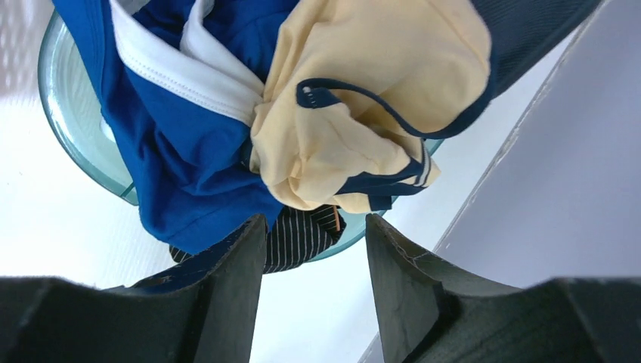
- Can you see a beige brief?
= yes
- How far is the spot at pixel x=258, y=262 from me, looking through this camera? Give it in cm. Just the number.
= 12.6
- Tell me the distance from the viewpoint to the blue brief at pixel x=181, y=151. Give it in cm. Just the number. Don't guess: give 'can't see it' if it isn't shown.
= 18.0
